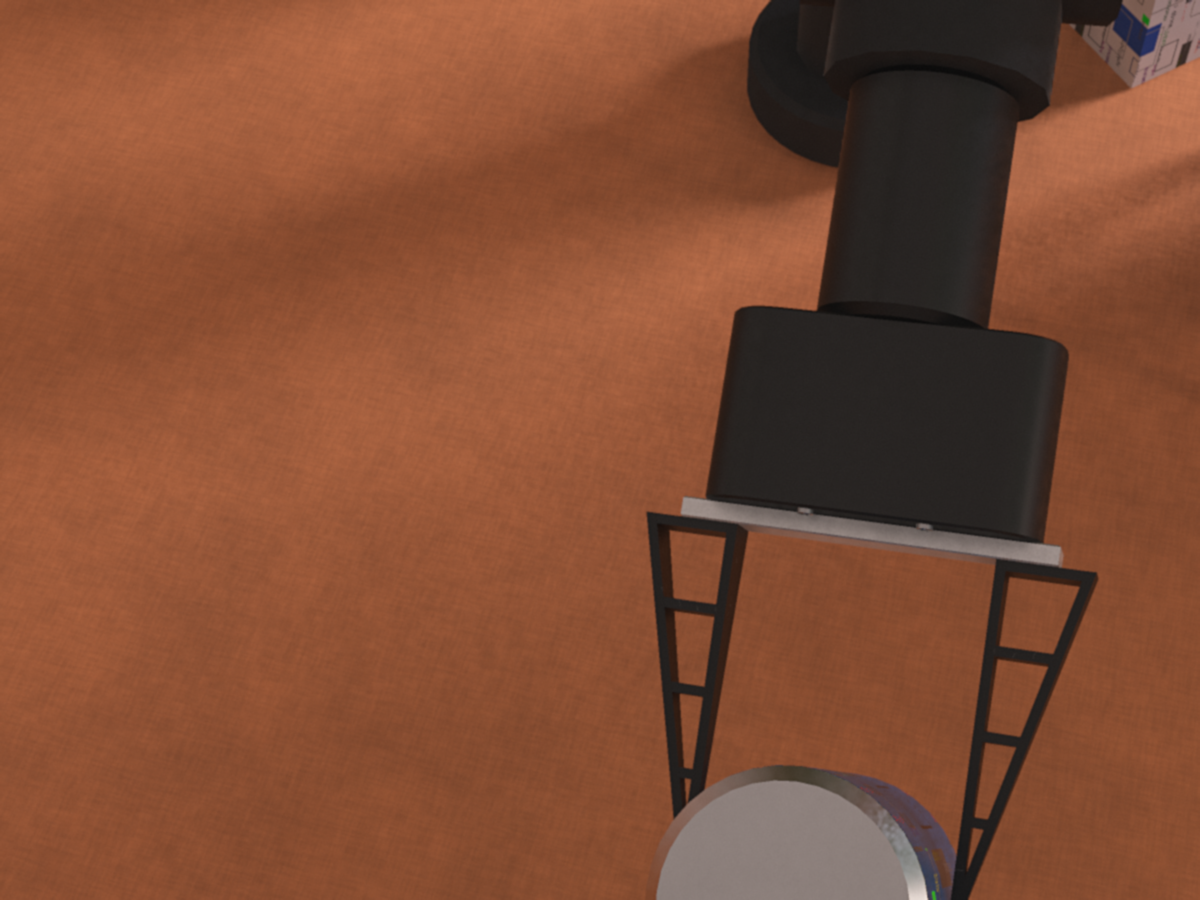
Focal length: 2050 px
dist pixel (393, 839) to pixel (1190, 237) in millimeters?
486
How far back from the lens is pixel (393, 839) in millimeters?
840
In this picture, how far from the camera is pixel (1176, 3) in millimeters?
1020
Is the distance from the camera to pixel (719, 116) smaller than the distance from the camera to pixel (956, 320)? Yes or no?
No.
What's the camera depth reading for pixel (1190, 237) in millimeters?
1005
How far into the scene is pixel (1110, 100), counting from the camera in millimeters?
1056
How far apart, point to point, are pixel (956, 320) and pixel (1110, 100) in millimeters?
525
